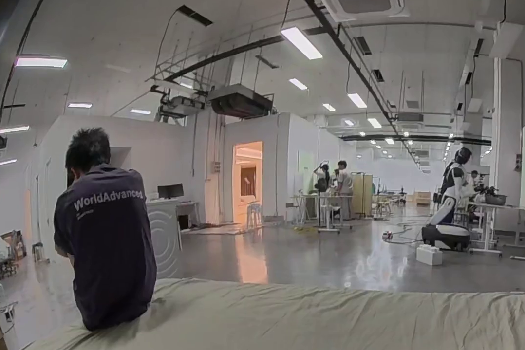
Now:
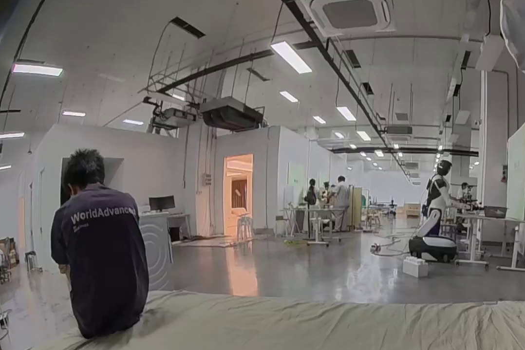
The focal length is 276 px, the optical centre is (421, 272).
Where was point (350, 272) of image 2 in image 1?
[360, 259]
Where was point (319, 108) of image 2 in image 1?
[329, 95]
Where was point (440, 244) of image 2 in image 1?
[453, 232]
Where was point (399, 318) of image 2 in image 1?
[427, 308]
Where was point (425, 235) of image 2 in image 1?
[439, 224]
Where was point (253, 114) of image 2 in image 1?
[263, 101]
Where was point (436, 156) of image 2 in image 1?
[446, 145]
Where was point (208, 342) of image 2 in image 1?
[220, 334]
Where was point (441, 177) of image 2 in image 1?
[460, 165]
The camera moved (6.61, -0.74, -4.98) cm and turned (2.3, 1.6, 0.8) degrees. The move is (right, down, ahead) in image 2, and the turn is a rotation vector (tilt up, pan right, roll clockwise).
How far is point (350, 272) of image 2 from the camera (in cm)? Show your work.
Match in image 1: (360, 259)
Lens distortion: small
Without the rotation = (360, 259) rotated by (-2.3, -1.6, -0.8) degrees = (352, 271)
Parallax in x = 352 - 350 = 2 px, too small to triangulate
Depth ≈ 347.6 cm
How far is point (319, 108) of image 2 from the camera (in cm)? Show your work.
Match in image 1: (329, 95)
Lens distortion: too large to triangulate
Depth ≈ 666.2 cm
